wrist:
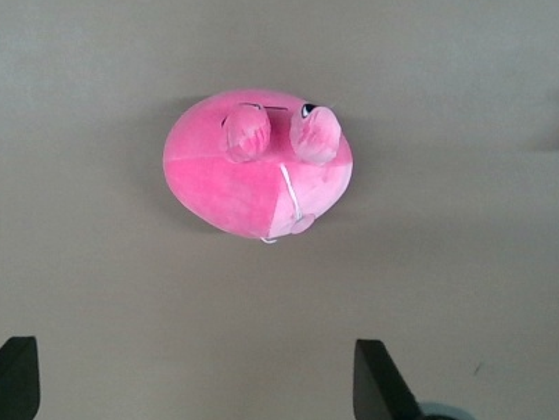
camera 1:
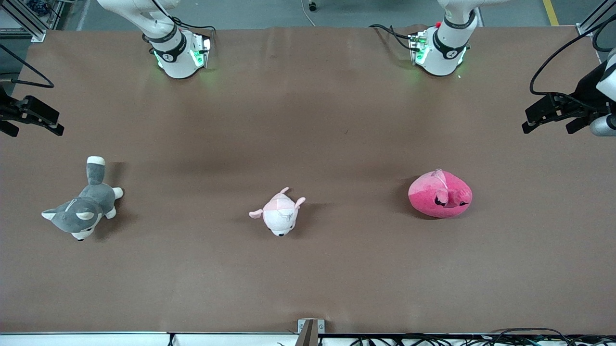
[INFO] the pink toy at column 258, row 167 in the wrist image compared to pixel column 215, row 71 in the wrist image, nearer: the pink toy at column 258, row 167 in the wrist image
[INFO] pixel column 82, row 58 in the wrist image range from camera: 22.5 inches
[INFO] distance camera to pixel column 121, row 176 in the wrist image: 23.8 inches
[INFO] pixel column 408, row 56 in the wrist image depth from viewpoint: 24.5 inches
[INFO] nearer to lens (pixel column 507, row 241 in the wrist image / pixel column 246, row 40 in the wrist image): pixel column 246, row 40 in the wrist image
